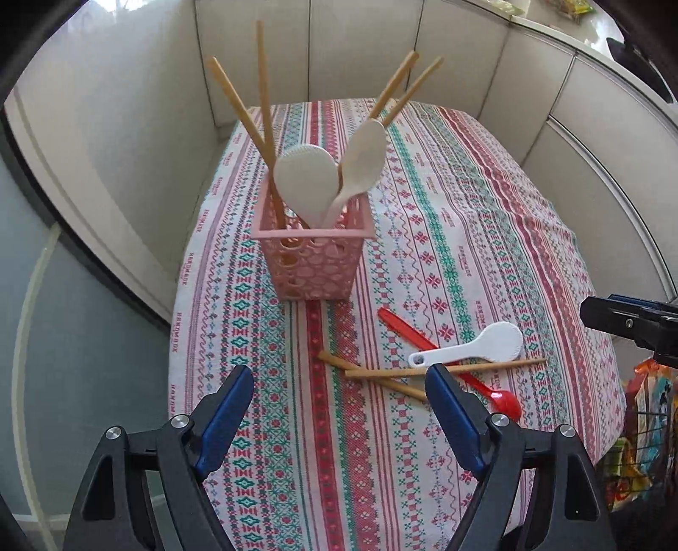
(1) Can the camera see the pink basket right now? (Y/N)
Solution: Y
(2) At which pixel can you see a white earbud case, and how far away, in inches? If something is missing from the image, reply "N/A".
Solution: N/A
